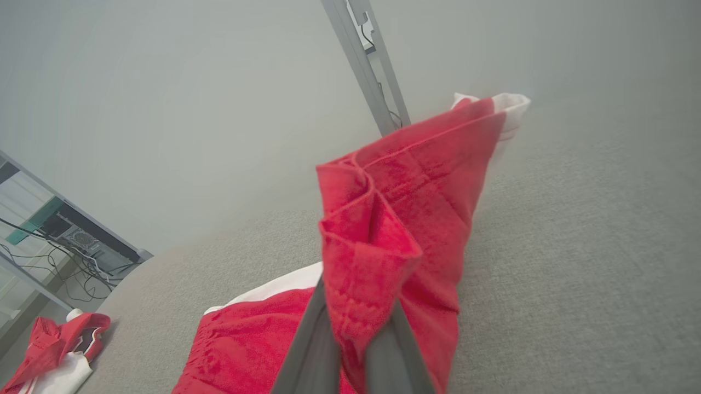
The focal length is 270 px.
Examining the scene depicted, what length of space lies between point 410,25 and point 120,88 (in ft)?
2.002

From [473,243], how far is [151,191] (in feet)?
2.810

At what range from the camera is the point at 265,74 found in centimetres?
53.1

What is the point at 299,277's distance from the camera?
9.68 inches

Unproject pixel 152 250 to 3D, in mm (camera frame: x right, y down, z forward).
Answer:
(-686, 116, 921)

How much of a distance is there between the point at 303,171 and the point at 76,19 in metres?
0.519

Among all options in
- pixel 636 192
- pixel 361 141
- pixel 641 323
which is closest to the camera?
pixel 641 323

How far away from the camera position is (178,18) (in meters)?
0.476

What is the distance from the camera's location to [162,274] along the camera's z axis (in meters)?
0.420

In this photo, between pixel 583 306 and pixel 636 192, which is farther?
pixel 636 192

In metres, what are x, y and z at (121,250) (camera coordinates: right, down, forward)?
(-1.046, 0.150, 1.203)

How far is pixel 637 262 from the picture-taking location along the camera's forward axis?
14.6 centimetres

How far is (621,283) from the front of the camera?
143 mm

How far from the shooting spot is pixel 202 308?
294mm

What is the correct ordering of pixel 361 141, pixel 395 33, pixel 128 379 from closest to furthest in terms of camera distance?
1. pixel 128 379
2. pixel 395 33
3. pixel 361 141

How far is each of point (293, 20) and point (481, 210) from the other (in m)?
0.475

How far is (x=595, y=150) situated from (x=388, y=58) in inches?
15.89

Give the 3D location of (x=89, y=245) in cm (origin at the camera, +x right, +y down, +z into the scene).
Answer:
(-110.4, 11.9, 110.3)

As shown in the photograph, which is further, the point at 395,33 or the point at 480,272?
the point at 395,33

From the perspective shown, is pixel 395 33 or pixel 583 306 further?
pixel 395 33

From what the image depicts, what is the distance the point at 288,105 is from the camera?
0.567 m

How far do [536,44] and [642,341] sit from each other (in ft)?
1.735

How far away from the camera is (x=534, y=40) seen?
455 millimetres
